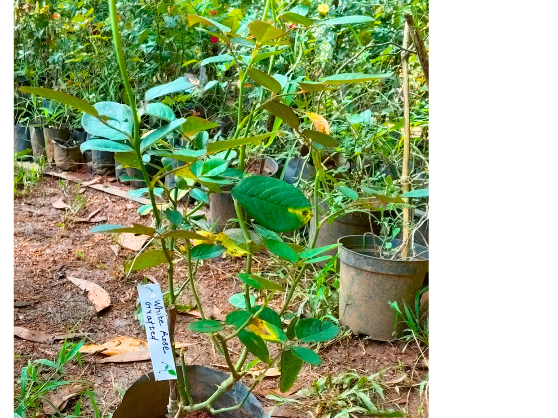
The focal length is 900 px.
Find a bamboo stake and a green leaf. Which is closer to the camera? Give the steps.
Bamboo stake: pixel (407, 144), depth: about 160.0 cm
Green leaf: pixel (61, 99), depth: about 83.8 cm
Compare the depths: 83.8 < 160.0
Answer: green leaf
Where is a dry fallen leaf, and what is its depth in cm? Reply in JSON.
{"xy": [44, 335], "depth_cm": 173.4}
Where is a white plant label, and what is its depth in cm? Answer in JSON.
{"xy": [157, 331], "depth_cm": 102.9}
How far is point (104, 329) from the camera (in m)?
1.788
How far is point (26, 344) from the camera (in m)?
1.692
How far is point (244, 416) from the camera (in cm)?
119.6
